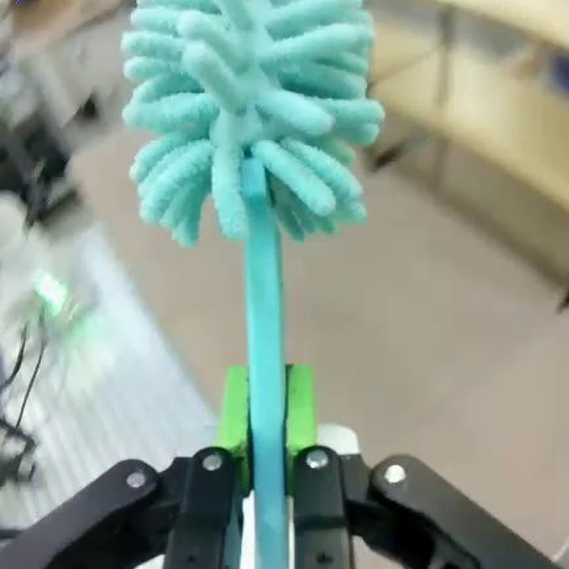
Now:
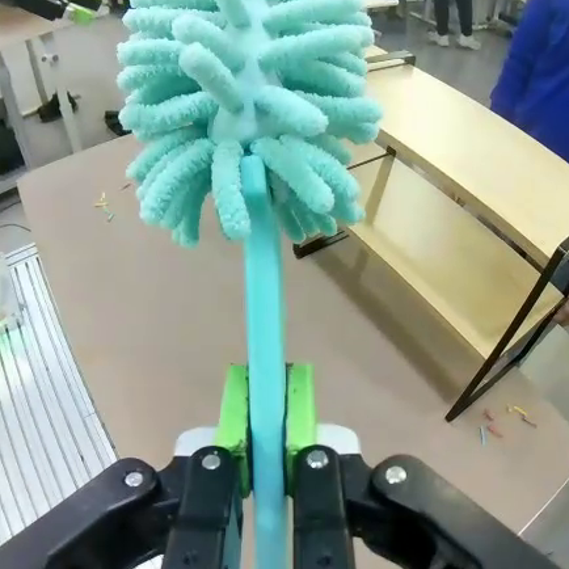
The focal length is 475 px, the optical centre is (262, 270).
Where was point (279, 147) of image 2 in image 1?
moved
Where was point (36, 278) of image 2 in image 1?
[108, 256]
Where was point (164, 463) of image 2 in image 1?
hidden
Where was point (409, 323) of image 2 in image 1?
[505, 218]
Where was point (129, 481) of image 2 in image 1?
on the gripper
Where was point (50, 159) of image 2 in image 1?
hidden
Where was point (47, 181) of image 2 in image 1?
[96, 161]
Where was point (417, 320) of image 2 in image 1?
[512, 214]
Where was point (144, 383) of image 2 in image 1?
[236, 331]
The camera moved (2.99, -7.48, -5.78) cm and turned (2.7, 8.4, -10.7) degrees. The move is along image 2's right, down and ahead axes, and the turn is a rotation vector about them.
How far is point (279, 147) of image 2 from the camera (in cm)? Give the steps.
In image 1: it moved, so can't triangulate
Depth ~ 11.1 cm
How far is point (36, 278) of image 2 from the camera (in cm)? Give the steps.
In image 1: (108, 256)
Lens distortion: too large to triangulate
Depth ~ 101.3 cm
